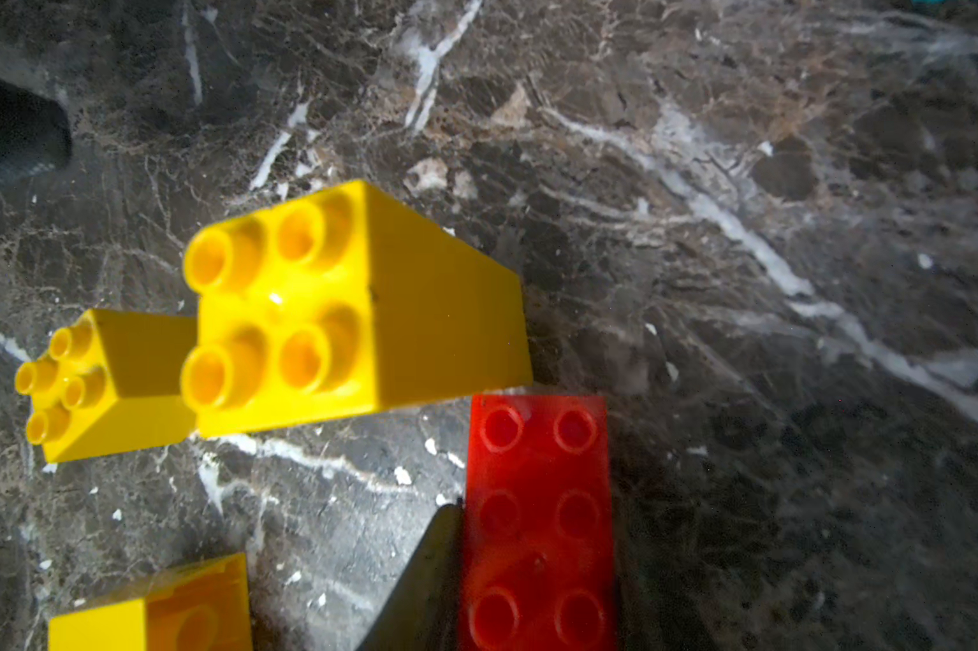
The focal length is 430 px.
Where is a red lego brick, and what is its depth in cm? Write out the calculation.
Pixel: (539, 519)
Edge pixels: (465, 522), (611, 522)
Size in the image = 611 - 465 = 146 px
Physical size ~ 2.9 cm
Depth = focal length * physical size / size in the image = 430 * 2.9 / 146 = 8.5 cm
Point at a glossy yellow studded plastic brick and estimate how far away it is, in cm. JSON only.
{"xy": [182, 609], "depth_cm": 12.6}
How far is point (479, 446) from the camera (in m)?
0.093
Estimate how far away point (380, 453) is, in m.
0.140
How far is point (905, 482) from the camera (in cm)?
10.2
